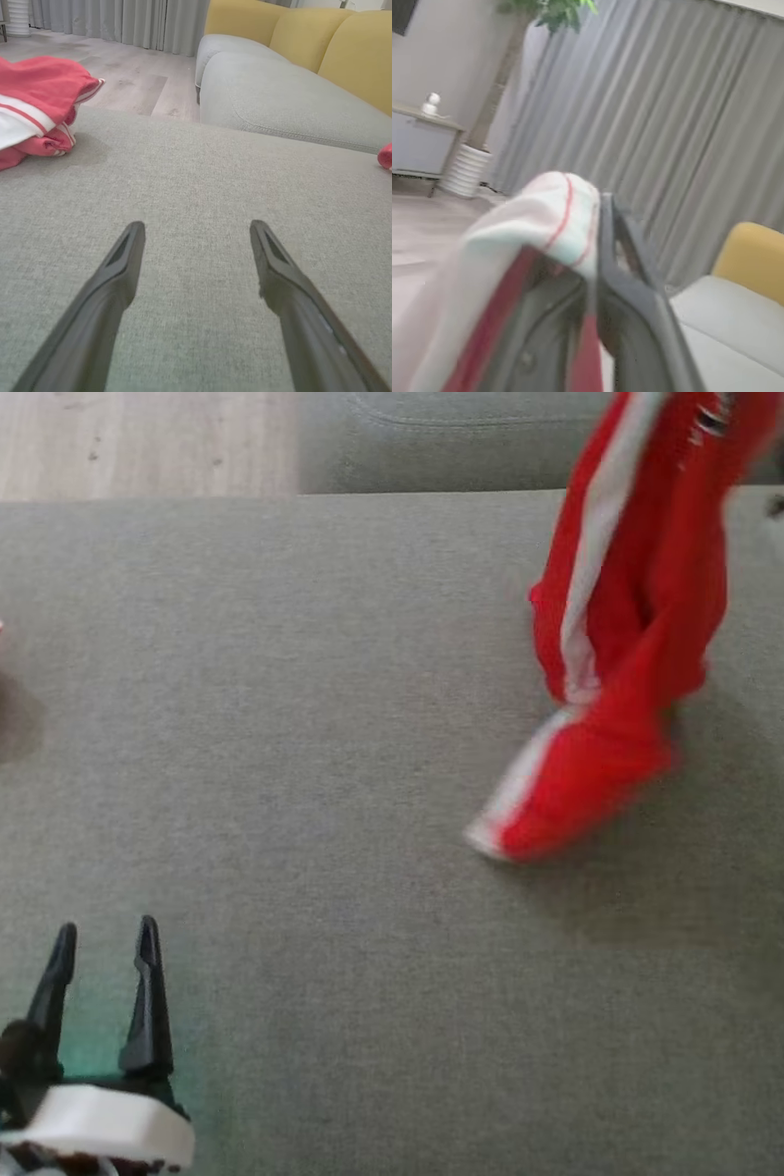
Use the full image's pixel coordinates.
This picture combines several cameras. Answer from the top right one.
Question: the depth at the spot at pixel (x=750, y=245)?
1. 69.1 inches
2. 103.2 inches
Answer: 2

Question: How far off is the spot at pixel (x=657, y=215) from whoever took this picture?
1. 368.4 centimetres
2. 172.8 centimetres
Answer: 1

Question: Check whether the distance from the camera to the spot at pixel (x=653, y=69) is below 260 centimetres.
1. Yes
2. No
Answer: 2

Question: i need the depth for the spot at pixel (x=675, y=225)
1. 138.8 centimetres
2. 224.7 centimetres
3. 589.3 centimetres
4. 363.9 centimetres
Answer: 4

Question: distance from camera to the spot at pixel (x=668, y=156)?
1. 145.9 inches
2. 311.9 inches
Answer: 1

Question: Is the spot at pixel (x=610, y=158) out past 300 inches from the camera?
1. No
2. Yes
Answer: 1

